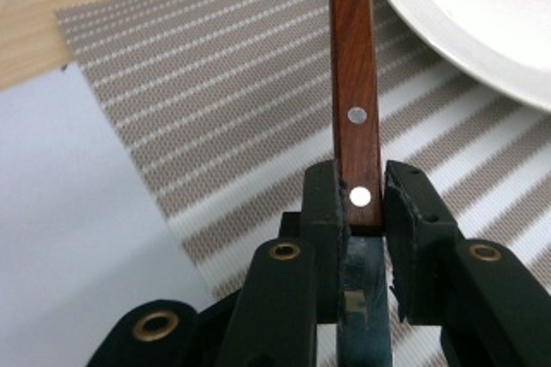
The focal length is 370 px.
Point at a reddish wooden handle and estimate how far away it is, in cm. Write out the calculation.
Position in the image: (355, 73)
Edge pixels: (333, 109), (378, 107)
Span in the image = √((378 - 333)² + (109 - 107)²) = 45 px
Physical span ≈ 1.2 cm
Depth = focal length · physical span / span in the image = 370 · 1.2 / 45 = 9.9 cm
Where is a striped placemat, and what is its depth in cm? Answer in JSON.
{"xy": [222, 92], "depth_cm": 17.8}
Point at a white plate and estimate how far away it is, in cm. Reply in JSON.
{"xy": [548, 31], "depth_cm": 21.0}
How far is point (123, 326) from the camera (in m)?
0.057
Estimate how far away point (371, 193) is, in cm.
9.5
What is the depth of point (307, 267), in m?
0.066
